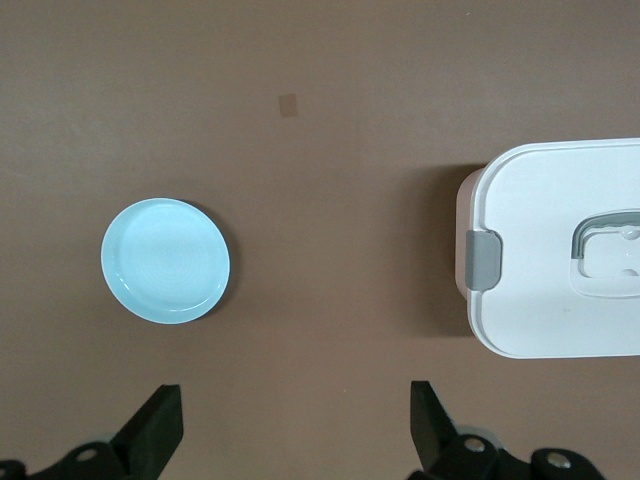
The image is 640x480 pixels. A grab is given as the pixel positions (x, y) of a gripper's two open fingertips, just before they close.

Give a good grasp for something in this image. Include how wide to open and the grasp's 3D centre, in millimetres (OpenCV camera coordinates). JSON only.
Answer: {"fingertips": [[173, 300], [176, 329]], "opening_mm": 47, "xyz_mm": [-222, 106, 580]}

